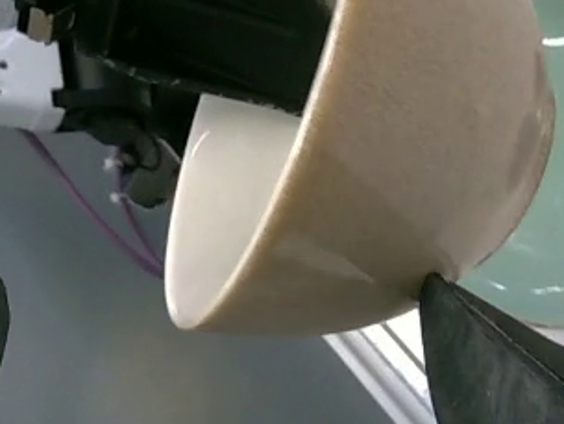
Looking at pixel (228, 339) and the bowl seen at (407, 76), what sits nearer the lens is the bowl seen at (407, 76).
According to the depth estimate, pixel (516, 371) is 0.100 m from the camera.
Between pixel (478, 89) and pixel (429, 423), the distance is 0.403 m.
